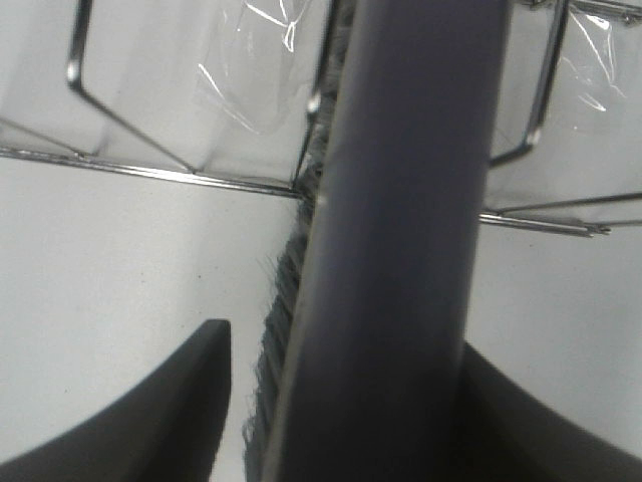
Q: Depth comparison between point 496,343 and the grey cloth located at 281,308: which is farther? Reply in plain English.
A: I don't see a grey cloth.
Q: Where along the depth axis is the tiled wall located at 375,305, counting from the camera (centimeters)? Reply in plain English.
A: I can't find the tiled wall in this picture.
